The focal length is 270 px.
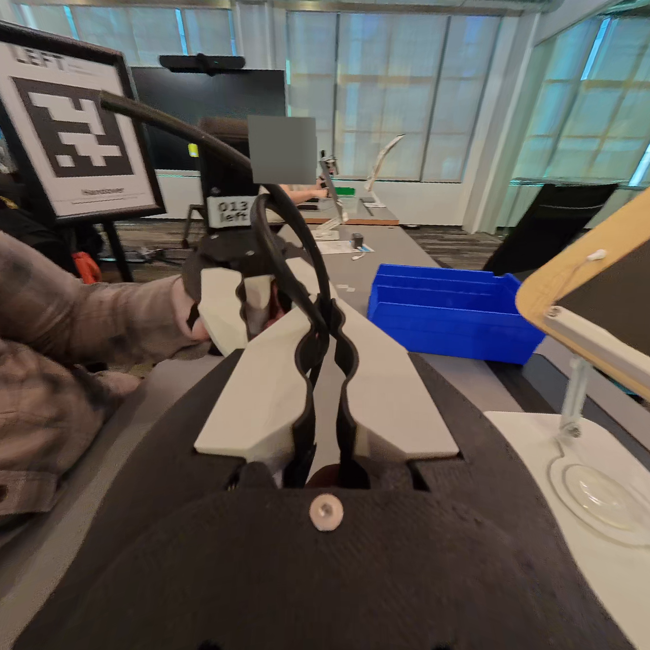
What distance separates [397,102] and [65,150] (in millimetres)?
5114

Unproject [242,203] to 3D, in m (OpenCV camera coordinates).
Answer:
(-0.069, -0.101, 0.228)

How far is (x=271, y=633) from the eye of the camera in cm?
3.7

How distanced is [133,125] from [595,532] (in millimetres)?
1008

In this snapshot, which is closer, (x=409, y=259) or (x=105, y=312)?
(x=105, y=312)

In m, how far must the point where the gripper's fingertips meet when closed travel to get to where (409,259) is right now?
1.15

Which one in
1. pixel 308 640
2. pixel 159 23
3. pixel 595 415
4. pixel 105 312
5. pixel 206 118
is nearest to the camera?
pixel 308 640

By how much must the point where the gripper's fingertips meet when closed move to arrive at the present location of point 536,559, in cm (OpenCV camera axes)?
(3.6, 5.6, -10.5)

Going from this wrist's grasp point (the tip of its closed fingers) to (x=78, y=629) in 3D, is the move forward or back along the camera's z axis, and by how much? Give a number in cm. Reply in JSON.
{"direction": "back", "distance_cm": 11.5}

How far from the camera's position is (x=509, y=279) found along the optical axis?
1.896 ft

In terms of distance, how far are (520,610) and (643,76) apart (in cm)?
699.5

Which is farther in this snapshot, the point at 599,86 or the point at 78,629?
the point at 599,86

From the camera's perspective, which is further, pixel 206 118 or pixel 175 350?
pixel 175 350

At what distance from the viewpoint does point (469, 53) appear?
12.924ft

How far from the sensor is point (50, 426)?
10.65 inches

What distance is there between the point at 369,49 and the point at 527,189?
3.19 meters

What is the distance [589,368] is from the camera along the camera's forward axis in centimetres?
28.3

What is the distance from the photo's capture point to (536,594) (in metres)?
0.04

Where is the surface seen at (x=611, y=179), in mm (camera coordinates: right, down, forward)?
(4672, -2376, 4446)

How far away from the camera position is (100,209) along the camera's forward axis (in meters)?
0.60

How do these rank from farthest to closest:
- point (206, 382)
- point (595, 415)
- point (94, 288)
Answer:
point (595, 415) → point (94, 288) → point (206, 382)

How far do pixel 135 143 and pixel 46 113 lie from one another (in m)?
0.15

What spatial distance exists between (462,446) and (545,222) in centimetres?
130.4

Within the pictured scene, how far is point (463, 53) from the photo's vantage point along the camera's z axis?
3.94 m

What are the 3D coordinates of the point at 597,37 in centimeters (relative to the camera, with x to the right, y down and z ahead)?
(373.4, -394.3, 373.9)

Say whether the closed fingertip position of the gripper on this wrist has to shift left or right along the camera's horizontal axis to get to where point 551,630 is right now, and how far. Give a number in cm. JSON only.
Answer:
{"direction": "right", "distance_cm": 3.1}

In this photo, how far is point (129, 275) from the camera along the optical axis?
72.0 centimetres
